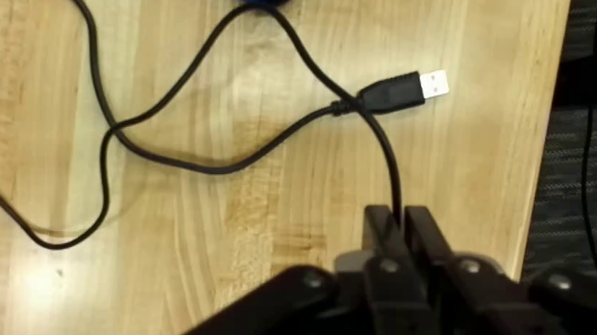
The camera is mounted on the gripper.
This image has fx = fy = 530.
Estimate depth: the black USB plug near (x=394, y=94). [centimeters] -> 26.3 centimeters
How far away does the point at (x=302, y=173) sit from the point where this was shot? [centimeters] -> 27.2 centimeters
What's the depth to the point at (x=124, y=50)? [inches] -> 10.5 inches
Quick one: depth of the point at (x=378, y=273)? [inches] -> 4.8 inches
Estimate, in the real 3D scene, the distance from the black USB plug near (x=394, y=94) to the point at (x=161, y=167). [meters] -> 0.123 meters
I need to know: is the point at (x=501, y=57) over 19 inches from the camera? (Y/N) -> N
